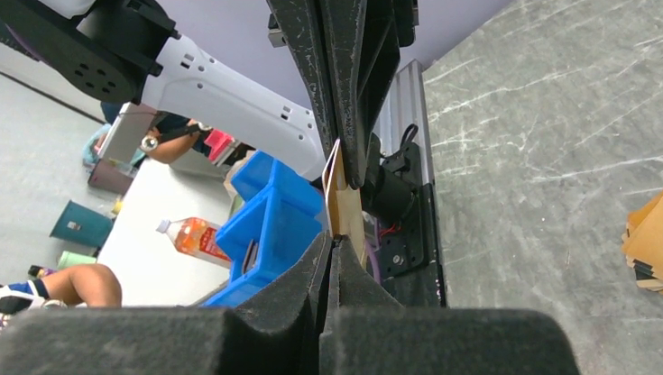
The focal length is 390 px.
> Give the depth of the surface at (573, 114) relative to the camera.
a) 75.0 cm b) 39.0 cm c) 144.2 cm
b) 39.0 cm
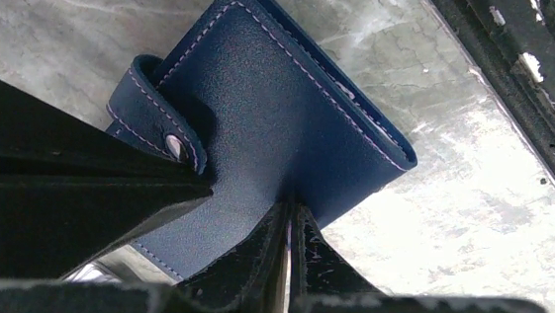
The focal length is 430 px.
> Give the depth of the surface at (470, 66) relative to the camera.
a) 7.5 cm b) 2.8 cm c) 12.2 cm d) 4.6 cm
c) 12.2 cm
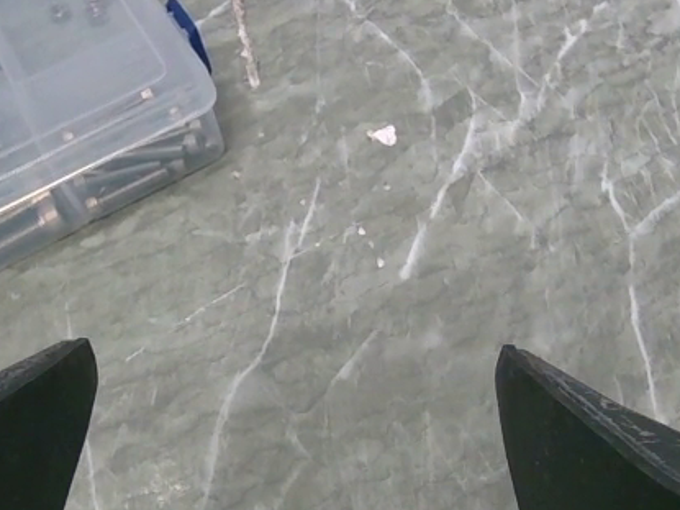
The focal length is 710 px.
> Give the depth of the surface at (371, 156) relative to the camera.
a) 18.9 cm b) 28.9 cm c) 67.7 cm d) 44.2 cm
b) 28.9 cm
